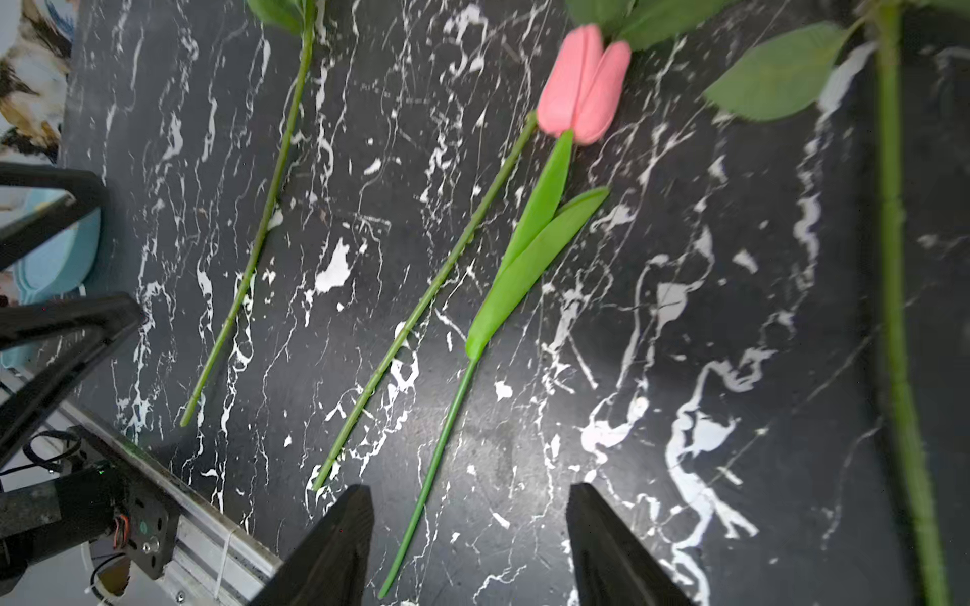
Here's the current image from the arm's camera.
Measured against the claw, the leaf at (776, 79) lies right.
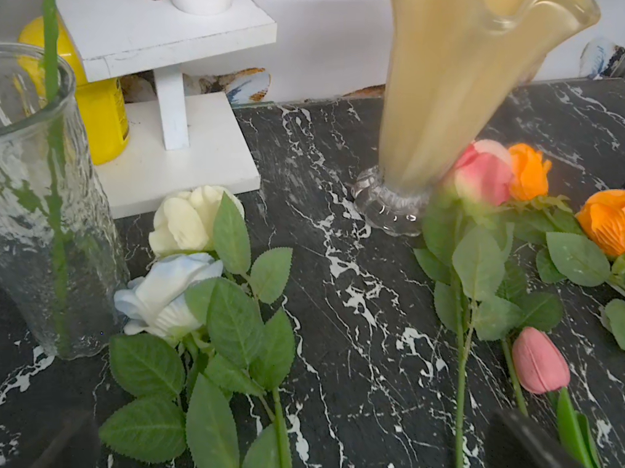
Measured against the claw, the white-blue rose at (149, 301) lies left.
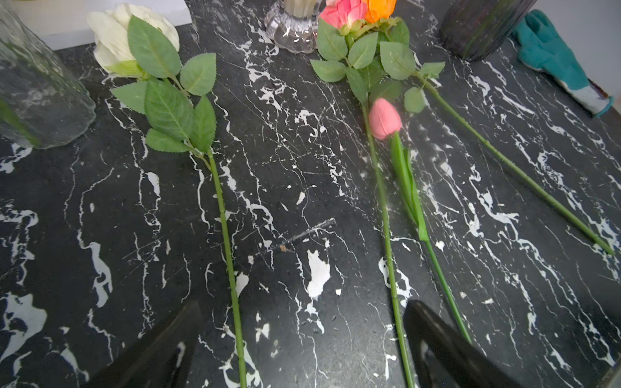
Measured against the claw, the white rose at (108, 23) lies left.
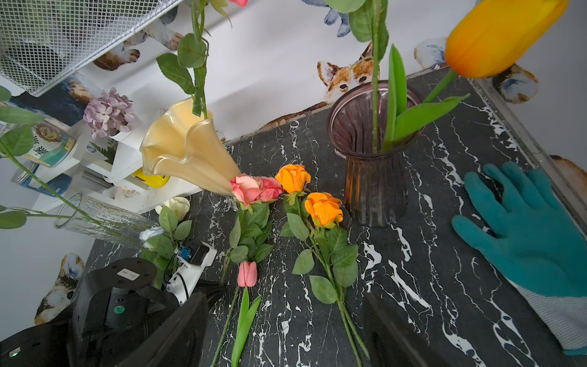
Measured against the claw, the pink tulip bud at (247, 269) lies left.
